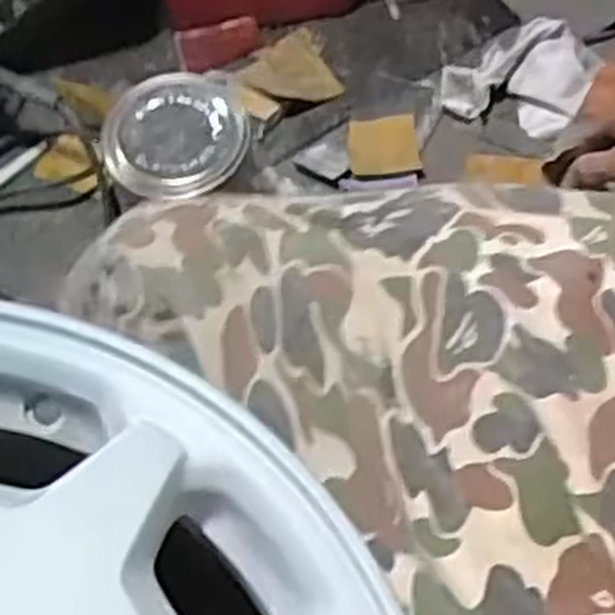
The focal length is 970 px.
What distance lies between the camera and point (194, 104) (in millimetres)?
700

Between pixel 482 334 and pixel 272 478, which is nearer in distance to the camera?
pixel 272 478

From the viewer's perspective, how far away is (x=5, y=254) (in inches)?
31.76

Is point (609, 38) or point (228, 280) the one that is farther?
point (609, 38)

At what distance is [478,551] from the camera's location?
0.42 meters

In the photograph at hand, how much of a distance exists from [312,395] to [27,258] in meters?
0.44

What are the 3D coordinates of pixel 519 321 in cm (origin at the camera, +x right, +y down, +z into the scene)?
(9.4, 0.6, 42.1)

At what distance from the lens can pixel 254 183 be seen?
0.79 meters

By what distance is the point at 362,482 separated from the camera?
0.44 metres

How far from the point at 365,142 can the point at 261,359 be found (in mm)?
430

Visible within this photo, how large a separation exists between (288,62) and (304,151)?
9.8 cm

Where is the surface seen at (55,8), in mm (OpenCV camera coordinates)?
(-219, -261, 846)

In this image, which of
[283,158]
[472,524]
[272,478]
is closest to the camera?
[272,478]

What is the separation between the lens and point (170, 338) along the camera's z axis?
457 millimetres

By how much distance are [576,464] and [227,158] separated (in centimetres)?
37.5

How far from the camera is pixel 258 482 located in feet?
1.25

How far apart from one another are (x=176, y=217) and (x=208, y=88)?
25.5 centimetres

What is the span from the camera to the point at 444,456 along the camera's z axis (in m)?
0.42

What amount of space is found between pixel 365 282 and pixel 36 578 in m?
0.18

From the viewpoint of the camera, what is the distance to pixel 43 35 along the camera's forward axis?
0.87 m

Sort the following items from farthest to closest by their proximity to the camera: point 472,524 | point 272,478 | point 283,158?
point 283,158 > point 472,524 > point 272,478

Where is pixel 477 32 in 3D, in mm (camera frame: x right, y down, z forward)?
(159, -257, 885)
